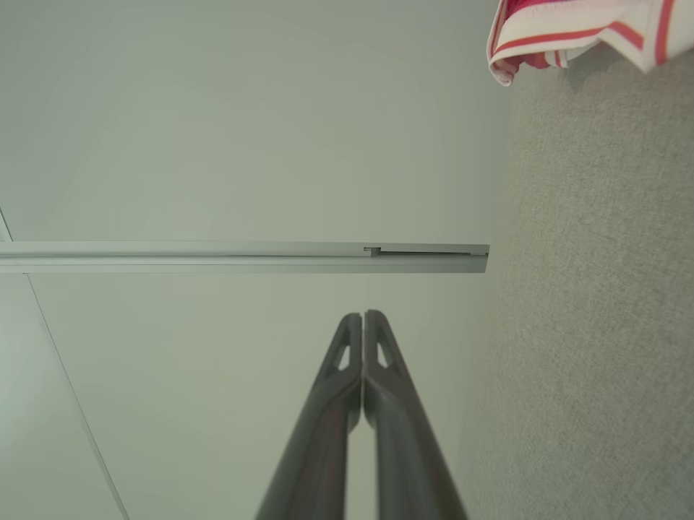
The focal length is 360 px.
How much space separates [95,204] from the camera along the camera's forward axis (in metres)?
0.729

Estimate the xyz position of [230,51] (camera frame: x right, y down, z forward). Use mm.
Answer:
(-199, -355, 632)

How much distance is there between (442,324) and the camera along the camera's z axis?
0.806m

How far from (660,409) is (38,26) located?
3.106ft

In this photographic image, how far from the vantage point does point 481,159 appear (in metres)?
0.677

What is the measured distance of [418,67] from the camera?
2.068ft

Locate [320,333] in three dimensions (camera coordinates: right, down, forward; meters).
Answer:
(-0.066, 0.171, 0.822)

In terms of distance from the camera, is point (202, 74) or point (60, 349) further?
point (60, 349)

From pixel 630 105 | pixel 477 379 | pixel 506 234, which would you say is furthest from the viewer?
pixel 477 379

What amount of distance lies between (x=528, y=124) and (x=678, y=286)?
21.1 cm

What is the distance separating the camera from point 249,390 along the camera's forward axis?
0.887 m

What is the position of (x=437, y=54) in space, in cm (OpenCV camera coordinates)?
(15.0, -34.8, 62.3)

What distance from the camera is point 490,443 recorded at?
34.9 centimetres

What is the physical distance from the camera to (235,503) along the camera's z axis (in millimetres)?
1032

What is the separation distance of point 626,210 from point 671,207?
0.090 feet

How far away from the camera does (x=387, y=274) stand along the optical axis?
771 millimetres

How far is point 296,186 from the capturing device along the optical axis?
707 mm

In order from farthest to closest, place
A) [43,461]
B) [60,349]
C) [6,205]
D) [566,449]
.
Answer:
1. [43,461]
2. [60,349]
3. [6,205]
4. [566,449]

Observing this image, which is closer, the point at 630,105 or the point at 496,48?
the point at 630,105

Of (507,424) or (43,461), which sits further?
(43,461)

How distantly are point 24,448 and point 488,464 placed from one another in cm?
132.4

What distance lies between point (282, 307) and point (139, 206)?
0.350 meters

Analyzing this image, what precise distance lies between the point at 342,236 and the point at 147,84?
439 mm
